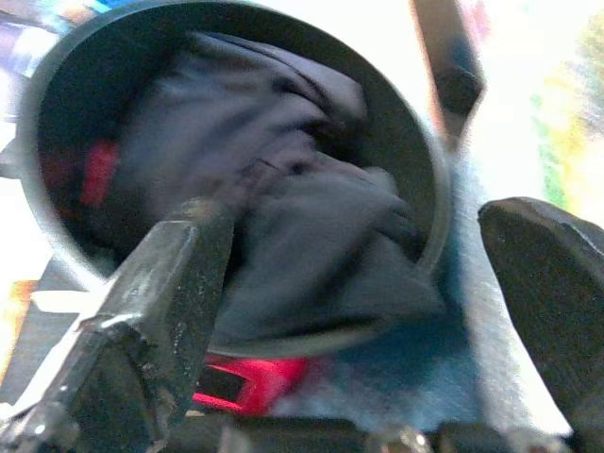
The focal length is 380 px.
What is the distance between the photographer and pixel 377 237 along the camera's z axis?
22.1cm

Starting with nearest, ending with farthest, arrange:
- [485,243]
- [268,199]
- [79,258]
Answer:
[485,243]
[79,258]
[268,199]

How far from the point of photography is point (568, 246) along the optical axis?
0.07 meters

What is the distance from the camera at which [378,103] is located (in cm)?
33.9

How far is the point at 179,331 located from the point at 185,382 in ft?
0.04

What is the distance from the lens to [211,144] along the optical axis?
284 mm

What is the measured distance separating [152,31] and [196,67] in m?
0.05

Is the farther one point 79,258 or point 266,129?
point 266,129

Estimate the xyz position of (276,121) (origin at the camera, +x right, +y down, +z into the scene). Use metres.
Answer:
(-0.021, -0.083, 0.309)

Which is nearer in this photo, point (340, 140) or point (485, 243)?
point (485, 243)

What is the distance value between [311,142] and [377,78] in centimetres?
8.5

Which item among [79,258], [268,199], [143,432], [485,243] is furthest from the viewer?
[268,199]

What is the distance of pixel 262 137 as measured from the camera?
30.0 centimetres

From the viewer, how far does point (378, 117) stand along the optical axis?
34.0 cm

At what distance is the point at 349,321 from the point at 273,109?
0.19 metres

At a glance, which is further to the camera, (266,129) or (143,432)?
(266,129)

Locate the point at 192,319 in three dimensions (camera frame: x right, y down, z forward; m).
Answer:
(-0.020, 0.018, 0.070)

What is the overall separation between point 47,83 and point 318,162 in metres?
0.19

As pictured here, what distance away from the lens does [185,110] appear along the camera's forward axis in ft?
0.99

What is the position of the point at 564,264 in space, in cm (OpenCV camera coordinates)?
(5.0, 0.8, 7.1)

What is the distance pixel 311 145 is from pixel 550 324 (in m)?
0.26

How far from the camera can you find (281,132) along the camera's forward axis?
0.31 meters

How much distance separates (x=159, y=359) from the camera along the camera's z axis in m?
0.06
